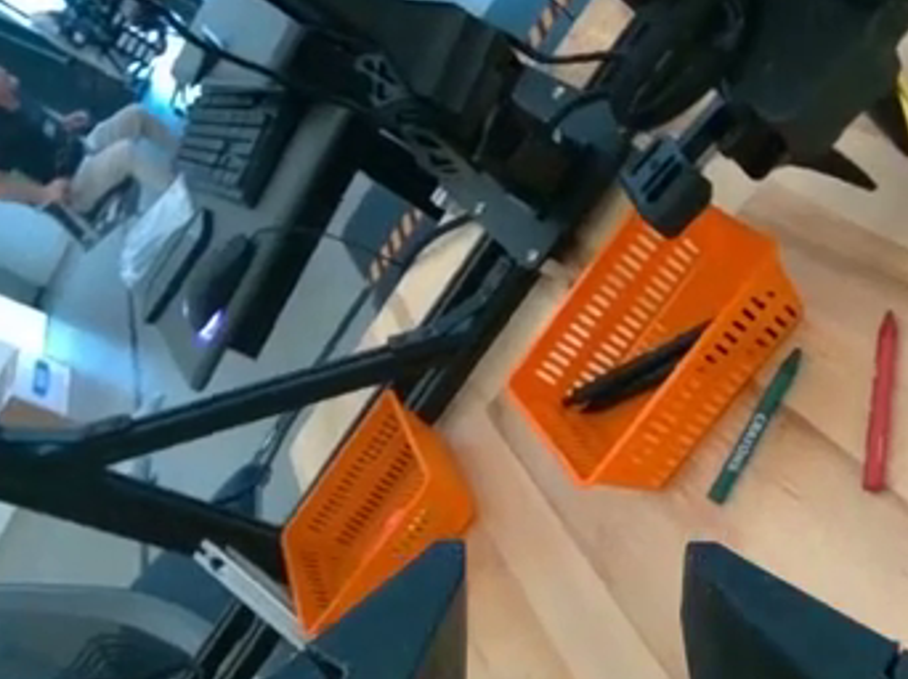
Question: Please estimate the fingertips' distance from the red crayon at [882, 401]. No need to be exact.
Answer: 32 centimetres

Question: Relative to the hand, does the green stick at [755, 428] fall on the left or right?
Answer: Right

Question: How far forward along the gripper's axis does the green stick at [755, 428] sit relative to the gripper's fingertips? No need to be exact.
Answer: 31 centimetres

